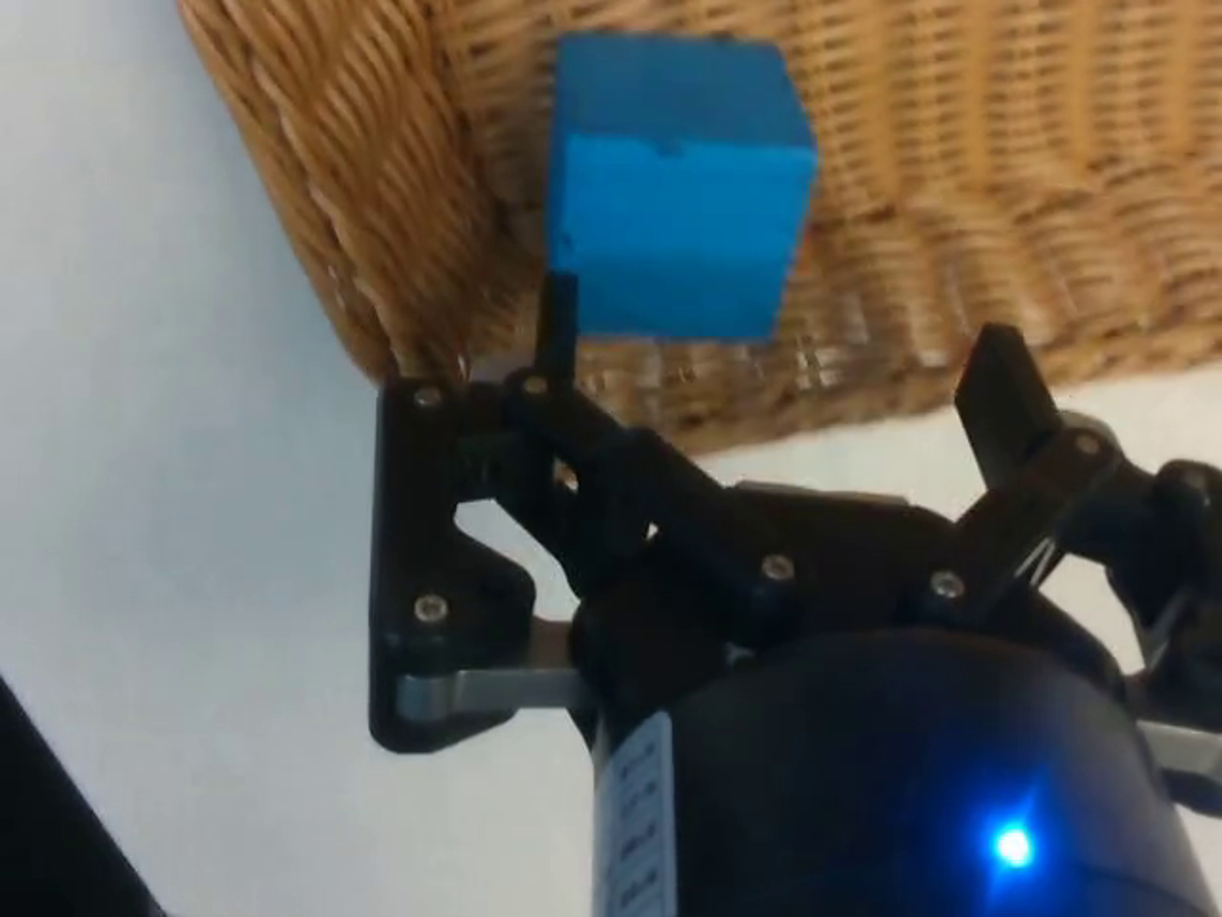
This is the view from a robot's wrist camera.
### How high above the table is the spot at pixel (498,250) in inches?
It's 0.8 in up.

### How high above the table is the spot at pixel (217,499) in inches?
Its height is 0.0 in.

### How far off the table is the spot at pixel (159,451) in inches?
Its height is 0.0 in.

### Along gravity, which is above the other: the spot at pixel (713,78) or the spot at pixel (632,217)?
The spot at pixel (632,217) is higher.

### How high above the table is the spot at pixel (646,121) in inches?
It's 2.4 in up.

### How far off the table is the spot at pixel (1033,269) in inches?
Its height is 1.4 in.

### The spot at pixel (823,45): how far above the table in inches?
Its height is 0.6 in.

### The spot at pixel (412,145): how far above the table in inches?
Its height is 1.2 in.

